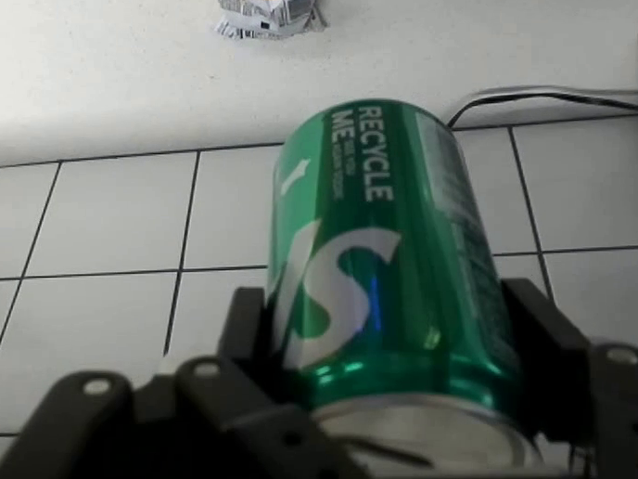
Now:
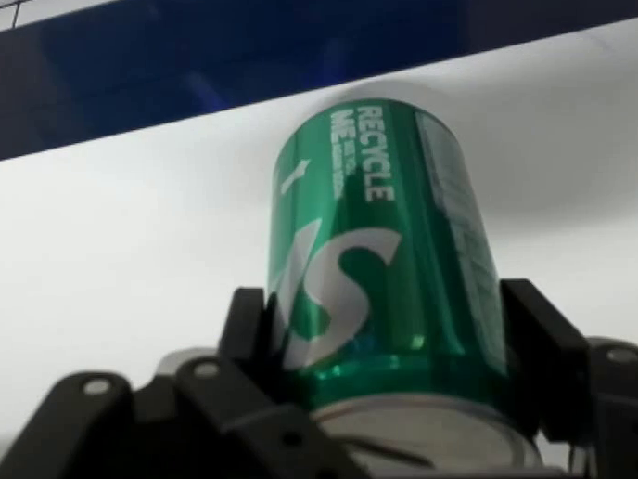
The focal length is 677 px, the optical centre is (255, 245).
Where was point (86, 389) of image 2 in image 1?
on the gripper
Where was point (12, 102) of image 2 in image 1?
out of view
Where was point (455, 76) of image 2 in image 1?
out of view
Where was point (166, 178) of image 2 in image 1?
out of view
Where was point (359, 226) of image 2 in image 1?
moved
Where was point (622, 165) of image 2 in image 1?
out of view
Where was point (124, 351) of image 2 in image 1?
out of view
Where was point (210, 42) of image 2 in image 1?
out of view
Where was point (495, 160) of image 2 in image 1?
out of view
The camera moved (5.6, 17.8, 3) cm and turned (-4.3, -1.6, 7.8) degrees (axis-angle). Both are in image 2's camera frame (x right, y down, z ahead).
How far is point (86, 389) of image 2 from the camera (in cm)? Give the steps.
Same point in image 1: it moves with the camera, so can't triangulate
Estimated depth ≈ 11.6 cm
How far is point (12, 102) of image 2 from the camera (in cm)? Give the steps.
Same point in image 1: out of view, so can't triangulate
Estimated depth ≈ 24.4 cm
